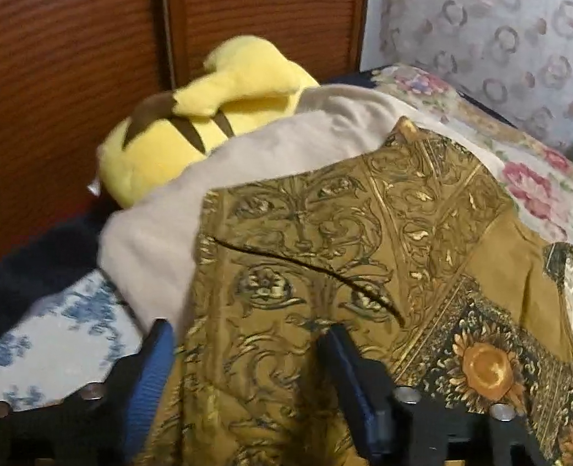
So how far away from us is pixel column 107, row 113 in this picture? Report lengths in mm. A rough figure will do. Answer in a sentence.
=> It's roughly 607 millimeters from the lens.
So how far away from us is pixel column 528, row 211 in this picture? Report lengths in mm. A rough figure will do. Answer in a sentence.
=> It's roughly 695 millimeters from the lens.
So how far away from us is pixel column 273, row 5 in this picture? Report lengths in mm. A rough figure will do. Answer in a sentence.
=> It's roughly 715 millimeters from the lens.
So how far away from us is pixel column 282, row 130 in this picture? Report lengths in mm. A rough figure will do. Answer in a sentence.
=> It's roughly 249 millimeters from the lens.
